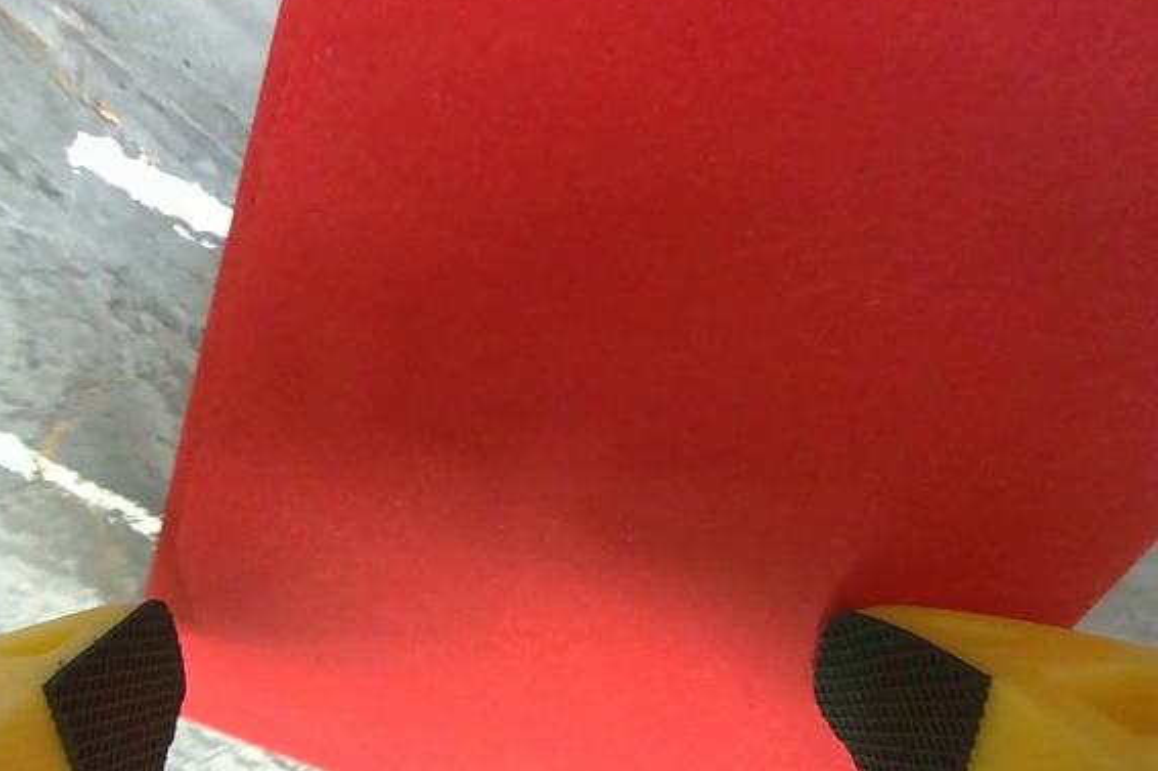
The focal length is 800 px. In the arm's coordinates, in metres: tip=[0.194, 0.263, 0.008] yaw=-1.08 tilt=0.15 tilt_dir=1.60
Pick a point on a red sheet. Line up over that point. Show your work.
Red sheet: pixel (688, 293)
Going straight down, the gripper lands at: (516, 624)
Error right in the picture ≈ 0.018 m
Error up in the picture ≈ 0.042 m
Picture right, in the arm's axes = (cos(yaw), sin(yaw)) = (cos(-1.08), sin(-1.08)) = (0.471, -0.882)
Picture up, in the arm's axes = (-sin(yaw), cos(yaw)) = (0.882, 0.471)
Move = error right * picture right + error up * picture up = 0.018 * (0.471, -0.882) + 0.042 * (0.882, 0.471) = (0.046, 0.004) m
Goal = tip + move = (0.194, 0.263) + (0.046, 0.004) = (0.240, 0.267) m
Distance to move = sqrt(0.046^2 + 0.004^2) = 0.046 m
Lined up already (within 0.02 m)? 0.046 >= 0.02, so no
